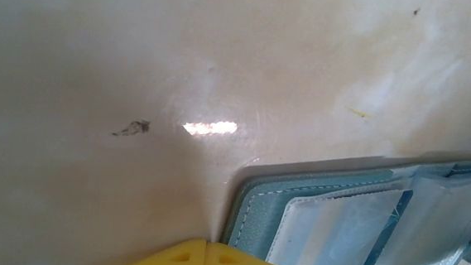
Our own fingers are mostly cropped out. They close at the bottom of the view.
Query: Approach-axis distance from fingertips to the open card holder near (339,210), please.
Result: about 1.3 cm
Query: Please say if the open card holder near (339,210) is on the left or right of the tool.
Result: right
